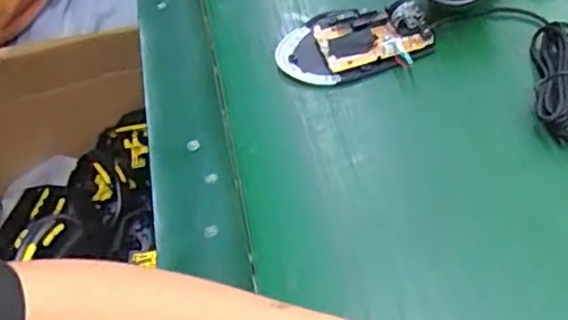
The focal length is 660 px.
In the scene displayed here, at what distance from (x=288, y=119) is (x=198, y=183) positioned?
0.236ft

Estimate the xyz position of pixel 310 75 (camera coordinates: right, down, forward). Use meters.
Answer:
(0.019, -0.059, 0.456)

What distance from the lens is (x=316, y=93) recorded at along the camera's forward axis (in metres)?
0.446

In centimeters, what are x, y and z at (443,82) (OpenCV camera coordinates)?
(10.9, -5.3, 43.7)

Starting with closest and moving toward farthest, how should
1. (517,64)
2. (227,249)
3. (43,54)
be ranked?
(227,249) → (517,64) → (43,54)

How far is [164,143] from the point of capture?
430 mm

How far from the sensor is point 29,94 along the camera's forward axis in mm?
769

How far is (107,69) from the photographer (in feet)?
2.527

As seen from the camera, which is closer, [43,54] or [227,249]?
[227,249]

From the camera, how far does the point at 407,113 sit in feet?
1.395

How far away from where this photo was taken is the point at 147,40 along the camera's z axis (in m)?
0.504

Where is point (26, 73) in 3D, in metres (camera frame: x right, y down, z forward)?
(-0.276, -0.095, 0.743)

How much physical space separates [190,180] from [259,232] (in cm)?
5.8

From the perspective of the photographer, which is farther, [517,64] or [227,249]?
[517,64]

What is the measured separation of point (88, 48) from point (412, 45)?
1.379 ft

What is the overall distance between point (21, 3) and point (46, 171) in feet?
0.651

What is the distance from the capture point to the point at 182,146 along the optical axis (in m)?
0.429

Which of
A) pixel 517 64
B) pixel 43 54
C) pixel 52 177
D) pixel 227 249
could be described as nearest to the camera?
pixel 227 249

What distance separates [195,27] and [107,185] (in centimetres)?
31.0

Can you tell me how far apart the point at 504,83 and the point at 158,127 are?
9.13 inches

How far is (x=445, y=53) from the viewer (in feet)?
1.484

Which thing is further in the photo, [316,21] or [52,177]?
[52,177]

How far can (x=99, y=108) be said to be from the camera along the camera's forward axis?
0.816 m
